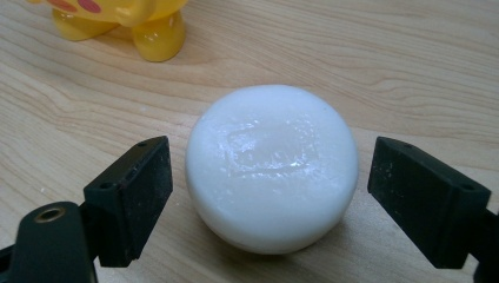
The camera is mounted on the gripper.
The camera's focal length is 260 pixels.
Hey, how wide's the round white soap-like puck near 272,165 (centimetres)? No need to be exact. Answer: 6 cm.
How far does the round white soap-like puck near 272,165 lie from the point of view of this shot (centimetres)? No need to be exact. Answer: 9 cm.
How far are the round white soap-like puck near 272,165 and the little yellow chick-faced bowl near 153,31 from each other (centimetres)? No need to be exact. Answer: 11 cm.
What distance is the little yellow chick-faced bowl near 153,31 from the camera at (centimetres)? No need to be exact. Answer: 15 cm.
